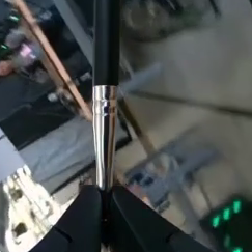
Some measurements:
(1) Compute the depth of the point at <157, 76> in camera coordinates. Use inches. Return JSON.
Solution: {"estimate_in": 133.4}
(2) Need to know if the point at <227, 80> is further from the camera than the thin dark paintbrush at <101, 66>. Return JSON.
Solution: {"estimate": true}
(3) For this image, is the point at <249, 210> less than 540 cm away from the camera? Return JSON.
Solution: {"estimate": true}
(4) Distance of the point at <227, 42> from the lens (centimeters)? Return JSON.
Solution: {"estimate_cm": 217.7}
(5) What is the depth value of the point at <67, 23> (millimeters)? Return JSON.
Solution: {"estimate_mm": 2745}
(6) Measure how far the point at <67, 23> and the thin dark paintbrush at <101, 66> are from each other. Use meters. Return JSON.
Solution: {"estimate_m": 2.811}
